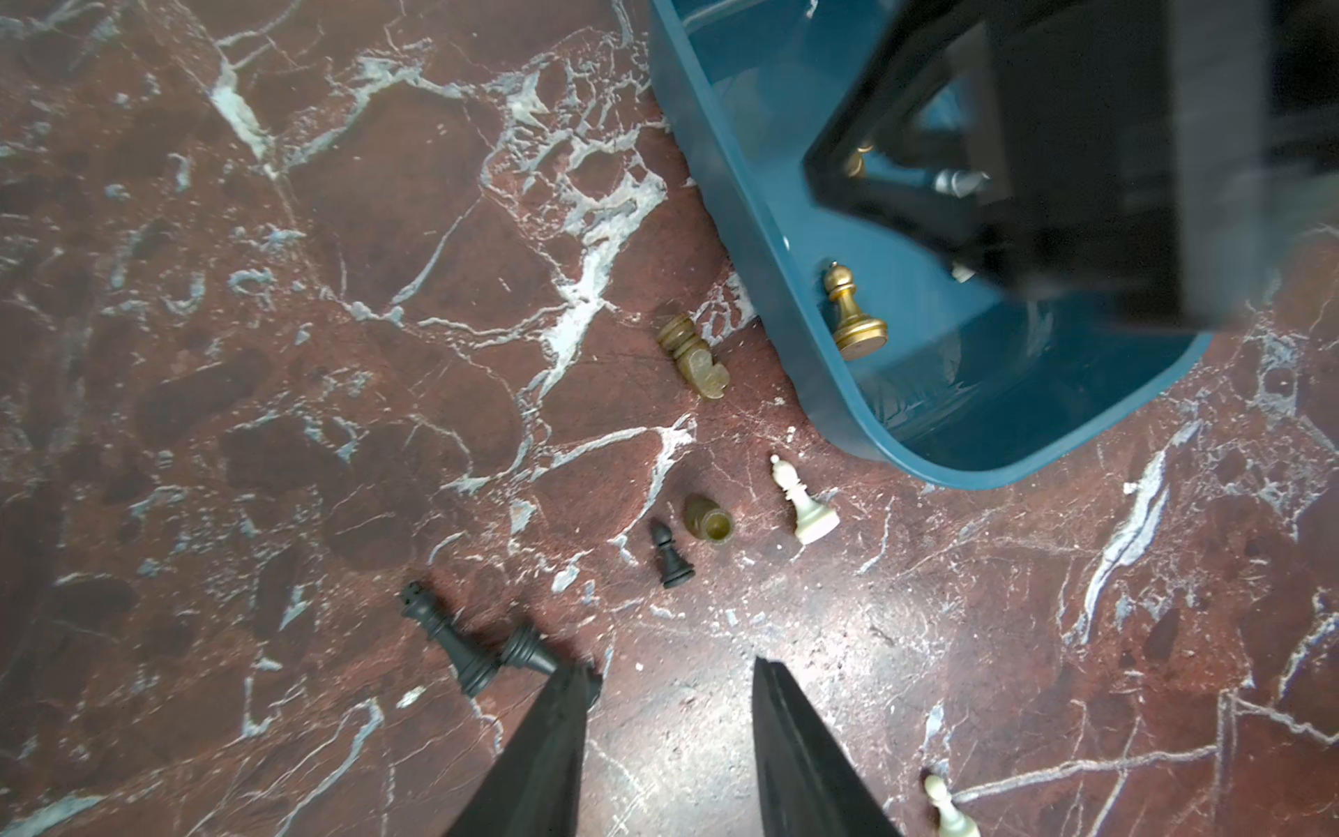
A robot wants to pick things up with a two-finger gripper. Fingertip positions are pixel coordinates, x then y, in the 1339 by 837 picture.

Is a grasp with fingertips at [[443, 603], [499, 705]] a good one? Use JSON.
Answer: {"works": false, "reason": "finger_hits_object"}

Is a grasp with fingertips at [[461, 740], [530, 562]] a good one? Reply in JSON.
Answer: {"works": true}

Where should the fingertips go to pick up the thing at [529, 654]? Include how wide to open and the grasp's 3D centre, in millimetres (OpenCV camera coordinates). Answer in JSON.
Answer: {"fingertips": [[411, 711], [577, 573]], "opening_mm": 80, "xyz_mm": [-70, 86, 192]}

